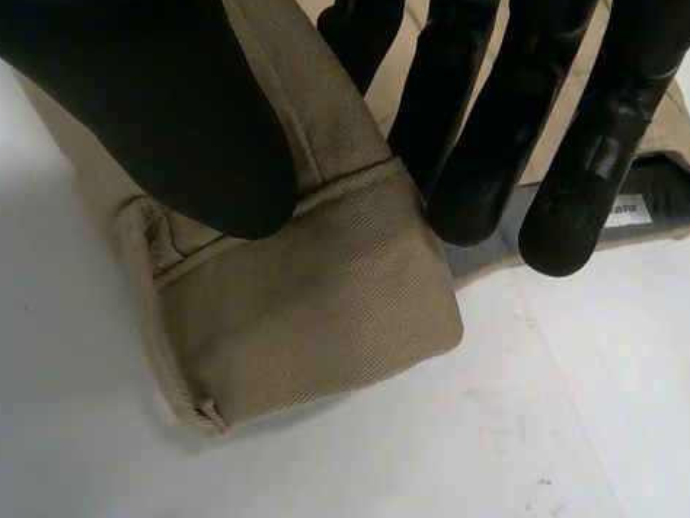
What's the z-distance of the turned-up waistband @ <299, 307> from the camera? Reply in plain English.
=> Along the camera's viewing axis, the turned-up waistband @ <299, 307> is 12.0cm out.
ok so the spot at <106, 384> and the spot at <472, 342>, which one is further away from the camera in this shot
Reply in plain English.
=> Of the two, the spot at <106, 384> and the spot at <472, 342>, the farther is the spot at <472, 342>.
Which is nearer in depth, the spot at <689, 336> or the spot at <204, 365>? Reply in plain English.
=> Between the spot at <689, 336> and the spot at <204, 365>, the one closer to the camera is the spot at <204, 365>.
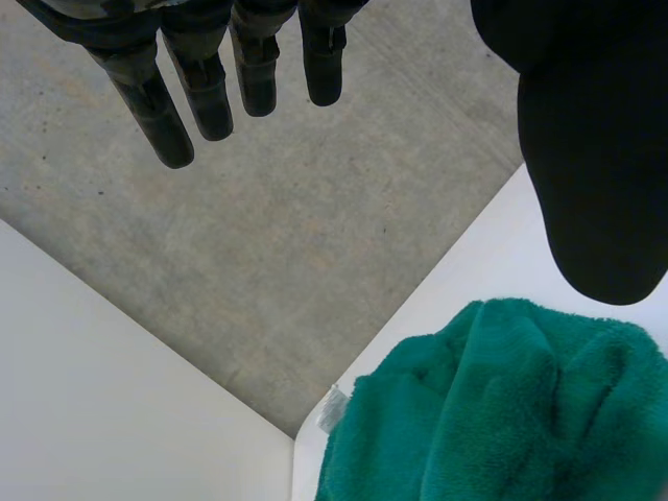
What's the z-distance of the green towel @ <500, 406> from the camera? Reply in plain English.
=> Along the camera's viewing axis, the green towel @ <500, 406> is 24.4cm out.
ok so the spot at <444, 347> and the spot at <82, 243>, which one is further away from the camera in this shot
Reply in plain English.
=> Of the two, the spot at <444, 347> and the spot at <82, 243>, the farther is the spot at <82, 243>.
